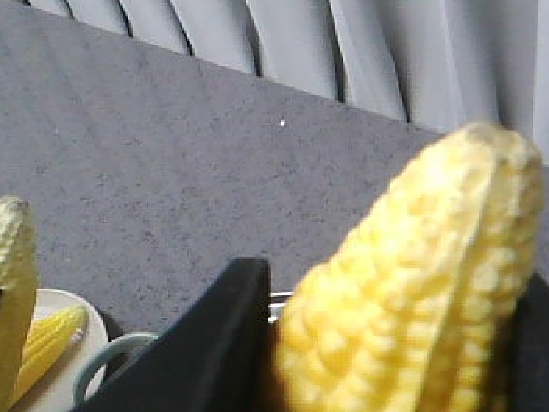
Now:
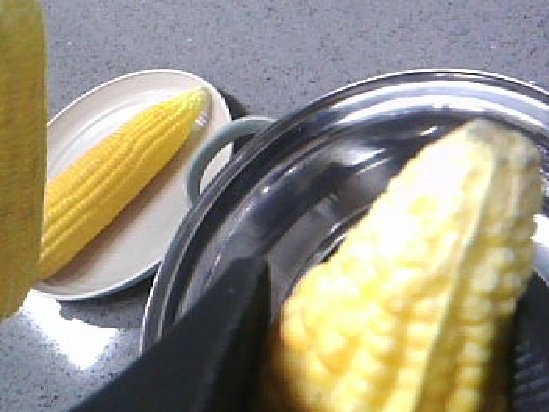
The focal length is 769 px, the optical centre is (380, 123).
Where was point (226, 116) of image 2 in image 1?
[102, 332]
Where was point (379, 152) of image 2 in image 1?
hidden
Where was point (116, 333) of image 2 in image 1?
out of view
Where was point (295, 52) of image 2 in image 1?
[168, 273]
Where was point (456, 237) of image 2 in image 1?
moved
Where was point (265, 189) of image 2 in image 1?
hidden
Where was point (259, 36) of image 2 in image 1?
[136, 258]
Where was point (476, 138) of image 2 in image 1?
moved
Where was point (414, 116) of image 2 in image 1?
hidden
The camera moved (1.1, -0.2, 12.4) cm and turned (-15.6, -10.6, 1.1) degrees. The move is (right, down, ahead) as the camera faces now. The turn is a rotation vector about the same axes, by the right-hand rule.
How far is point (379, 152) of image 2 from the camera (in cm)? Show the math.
In image 1: hidden, so can't triangulate
Estimated depth: about 41.0 cm
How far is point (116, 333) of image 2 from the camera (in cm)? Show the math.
In image 1: out of view, so can't triangulate
Estimated depth: about 51.8 cm
